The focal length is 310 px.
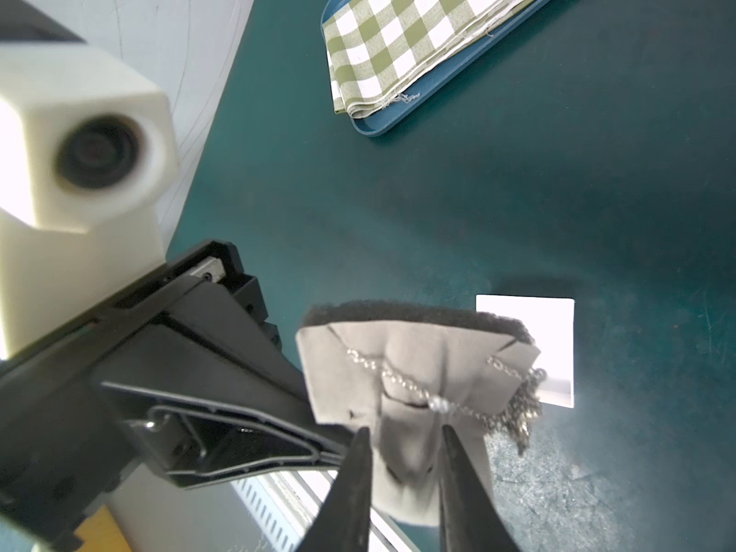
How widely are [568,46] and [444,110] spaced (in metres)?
0.120

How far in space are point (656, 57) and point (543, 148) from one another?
0.099 metres

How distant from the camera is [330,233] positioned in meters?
0.393

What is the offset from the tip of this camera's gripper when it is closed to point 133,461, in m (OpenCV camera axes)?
(-0.086, 0.007, 0.014)

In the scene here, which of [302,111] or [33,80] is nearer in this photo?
[33,80]

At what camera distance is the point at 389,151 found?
357 millimetres

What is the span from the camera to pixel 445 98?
32.2cm

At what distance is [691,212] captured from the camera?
19.8cm

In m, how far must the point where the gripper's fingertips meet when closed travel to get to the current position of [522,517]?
0.225

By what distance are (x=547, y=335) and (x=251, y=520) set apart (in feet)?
1.347

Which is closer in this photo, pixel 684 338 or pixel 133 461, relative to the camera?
pixel 133 461

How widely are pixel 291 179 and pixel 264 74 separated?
8.01 inches

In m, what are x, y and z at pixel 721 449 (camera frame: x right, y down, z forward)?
(0.227, 0.104, 0.178)

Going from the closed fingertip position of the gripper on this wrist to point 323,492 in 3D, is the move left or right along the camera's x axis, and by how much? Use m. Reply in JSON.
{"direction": "left", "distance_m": 0.020}

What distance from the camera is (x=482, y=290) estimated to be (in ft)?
0.908

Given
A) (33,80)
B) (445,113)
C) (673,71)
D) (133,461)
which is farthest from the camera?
(445,113)

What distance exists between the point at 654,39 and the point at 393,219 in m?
0.259

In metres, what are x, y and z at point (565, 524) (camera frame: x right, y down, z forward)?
(0.149, 0.174, 0.222)

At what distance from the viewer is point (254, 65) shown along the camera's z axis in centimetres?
53.9

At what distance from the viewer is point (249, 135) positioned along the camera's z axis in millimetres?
520

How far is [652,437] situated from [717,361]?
6.4 cm

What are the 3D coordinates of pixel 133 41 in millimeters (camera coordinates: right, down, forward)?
(-347, -326, 493)

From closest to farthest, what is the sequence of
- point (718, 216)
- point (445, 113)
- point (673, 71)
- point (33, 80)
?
point (33, 80) → point (718, 216) → point (673, 71) → point (445, 113)

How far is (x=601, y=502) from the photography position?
0.692 feet

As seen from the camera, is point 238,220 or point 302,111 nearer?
point 302,111

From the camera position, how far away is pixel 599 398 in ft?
0.715

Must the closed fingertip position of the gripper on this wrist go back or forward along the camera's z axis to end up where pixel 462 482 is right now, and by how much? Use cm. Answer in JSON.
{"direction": "back", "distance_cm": 2.6}
